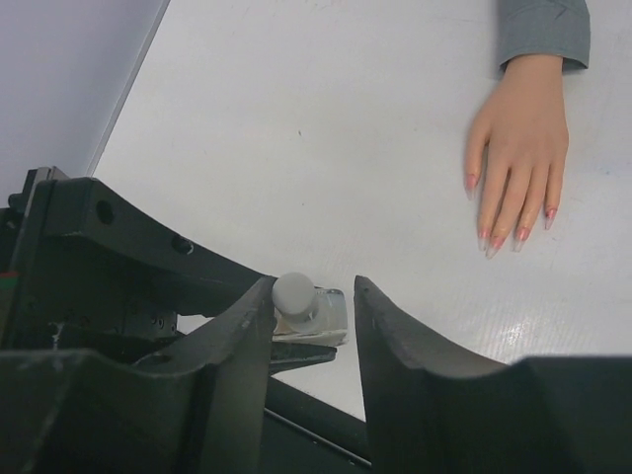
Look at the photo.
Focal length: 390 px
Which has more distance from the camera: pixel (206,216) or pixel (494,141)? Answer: Pixel (206,216)
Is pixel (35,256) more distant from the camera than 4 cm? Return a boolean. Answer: True
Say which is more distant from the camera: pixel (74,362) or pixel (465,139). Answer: Pixel (465,139)
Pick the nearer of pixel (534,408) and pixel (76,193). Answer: Pixel (534,408)
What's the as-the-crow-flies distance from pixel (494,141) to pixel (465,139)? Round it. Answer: 4 cm
